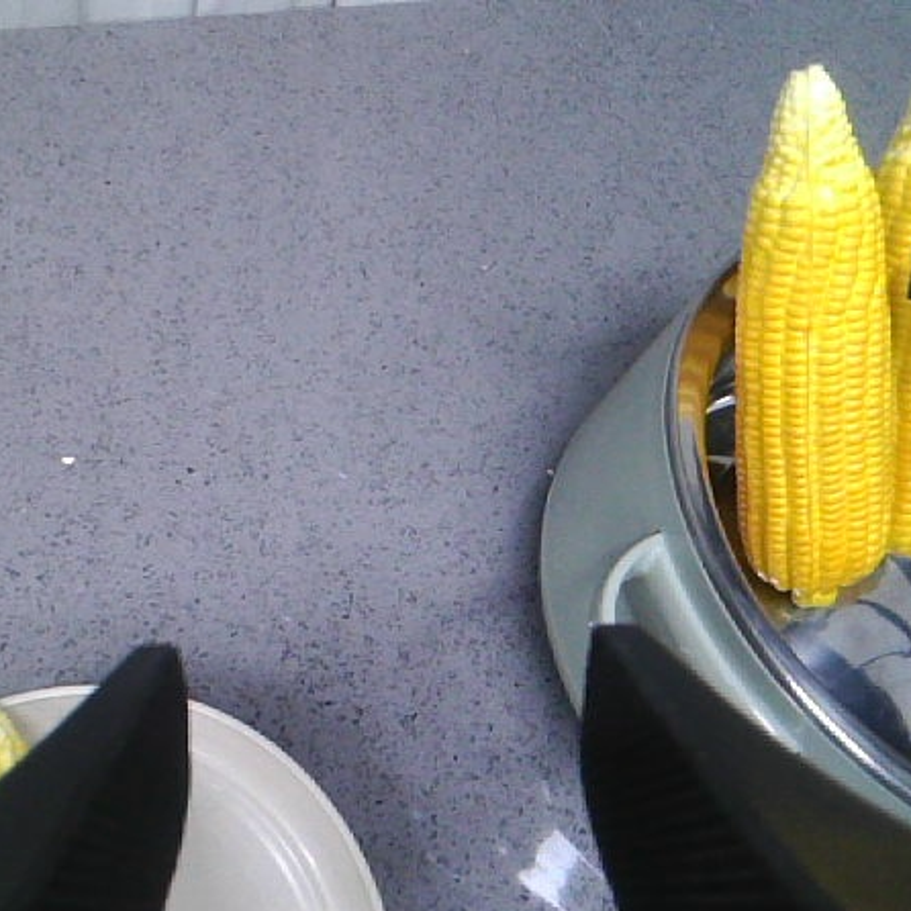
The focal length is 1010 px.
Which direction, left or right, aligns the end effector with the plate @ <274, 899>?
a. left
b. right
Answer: a.
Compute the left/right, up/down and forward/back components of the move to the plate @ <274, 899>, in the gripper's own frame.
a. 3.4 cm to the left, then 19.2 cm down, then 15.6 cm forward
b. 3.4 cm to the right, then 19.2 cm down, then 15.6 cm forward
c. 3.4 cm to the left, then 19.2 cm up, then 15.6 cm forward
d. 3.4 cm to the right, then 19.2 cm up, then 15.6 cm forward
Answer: a.
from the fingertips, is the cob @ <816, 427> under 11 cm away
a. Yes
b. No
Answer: b.
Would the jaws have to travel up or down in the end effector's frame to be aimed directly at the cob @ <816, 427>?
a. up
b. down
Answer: b.
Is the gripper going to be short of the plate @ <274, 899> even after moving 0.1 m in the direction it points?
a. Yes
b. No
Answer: a.
